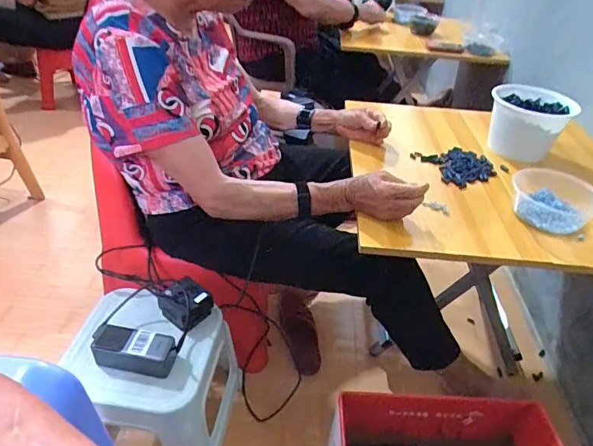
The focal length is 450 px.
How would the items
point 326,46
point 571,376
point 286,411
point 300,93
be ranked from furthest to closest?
point 326,46
point 300,93
point 571,376
point 286,411

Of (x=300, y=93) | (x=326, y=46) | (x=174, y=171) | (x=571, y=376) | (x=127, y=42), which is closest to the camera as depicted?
(x=127, y=42)

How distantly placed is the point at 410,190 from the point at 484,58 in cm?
120.8

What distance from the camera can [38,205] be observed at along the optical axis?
169.7 centimetres

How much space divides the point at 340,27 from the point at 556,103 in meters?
0.92

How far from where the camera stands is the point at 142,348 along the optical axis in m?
0.76

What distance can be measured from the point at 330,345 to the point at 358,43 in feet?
3.94

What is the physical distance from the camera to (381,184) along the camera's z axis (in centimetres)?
72.3

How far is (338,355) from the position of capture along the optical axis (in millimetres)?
1166

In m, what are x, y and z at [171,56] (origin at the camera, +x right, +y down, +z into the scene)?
(-0.229, -0.304, 0.811)

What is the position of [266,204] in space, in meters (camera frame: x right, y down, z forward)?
(-0.051, -0.032, 0.762)

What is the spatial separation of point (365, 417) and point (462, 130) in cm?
75.2

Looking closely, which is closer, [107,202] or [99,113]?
[99,113]

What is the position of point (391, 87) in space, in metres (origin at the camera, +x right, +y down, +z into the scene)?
(0.433, -0.619, 2.052)

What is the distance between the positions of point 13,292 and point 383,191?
120.1 centimetres

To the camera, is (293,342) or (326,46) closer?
(293,342)

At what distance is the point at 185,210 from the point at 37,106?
6.817ft

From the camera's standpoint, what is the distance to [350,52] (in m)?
1.85

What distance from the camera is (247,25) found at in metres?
1.90

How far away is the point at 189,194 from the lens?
839 millimetres

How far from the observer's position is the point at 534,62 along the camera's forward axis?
57.57 inches

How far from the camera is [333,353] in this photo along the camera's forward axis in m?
1.17

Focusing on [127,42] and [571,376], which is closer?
[127,42]
